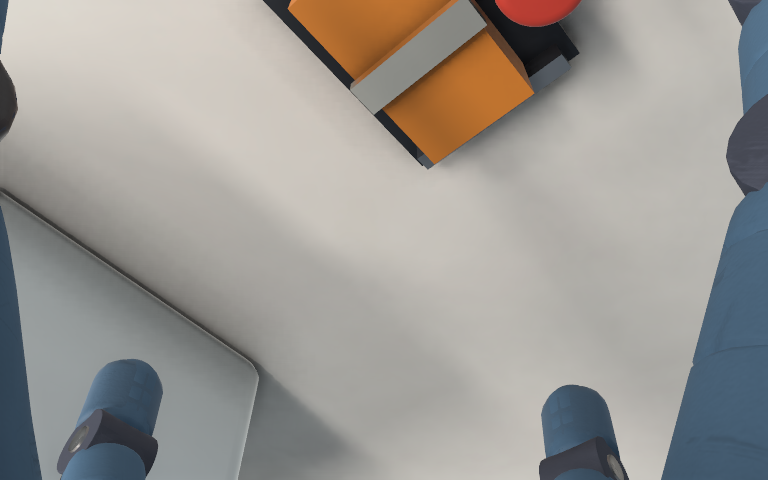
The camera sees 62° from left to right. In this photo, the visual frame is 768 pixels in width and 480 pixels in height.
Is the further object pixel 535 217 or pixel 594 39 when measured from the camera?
pixel 535 217

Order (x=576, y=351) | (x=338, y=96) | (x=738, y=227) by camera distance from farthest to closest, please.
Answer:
(x=576, y=351) → (x=338, y=96) → (x=738, y=227)

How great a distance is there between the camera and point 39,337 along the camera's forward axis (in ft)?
0.906

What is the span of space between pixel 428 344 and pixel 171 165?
171 mm

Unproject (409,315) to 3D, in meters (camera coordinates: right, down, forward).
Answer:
(0.014, 0.042, 0.351)

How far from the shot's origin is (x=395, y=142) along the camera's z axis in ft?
0.935

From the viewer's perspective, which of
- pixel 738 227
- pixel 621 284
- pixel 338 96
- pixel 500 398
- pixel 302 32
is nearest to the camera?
pixel 738 227

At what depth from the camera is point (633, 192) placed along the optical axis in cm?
30.0

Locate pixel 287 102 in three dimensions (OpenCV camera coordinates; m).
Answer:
(-0.041, -0.059, 0.274)

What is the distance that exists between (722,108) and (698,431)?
0.858 feet

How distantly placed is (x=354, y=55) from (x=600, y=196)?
0.486 feet

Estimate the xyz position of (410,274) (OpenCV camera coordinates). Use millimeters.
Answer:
(14, 18, 333)

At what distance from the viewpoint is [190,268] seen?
1.091 ft

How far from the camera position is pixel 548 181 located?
0.296m

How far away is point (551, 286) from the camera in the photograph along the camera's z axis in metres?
0.337

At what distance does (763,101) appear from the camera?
0.225ft

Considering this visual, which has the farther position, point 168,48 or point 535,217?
point 535,217

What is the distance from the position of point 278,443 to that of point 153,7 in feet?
0.947

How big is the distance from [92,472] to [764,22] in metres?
0.145

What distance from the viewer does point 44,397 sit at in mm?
264

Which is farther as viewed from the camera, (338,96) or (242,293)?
(242,293)

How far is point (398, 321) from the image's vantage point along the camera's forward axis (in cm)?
35.4

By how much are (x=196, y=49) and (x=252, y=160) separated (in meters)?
0.055
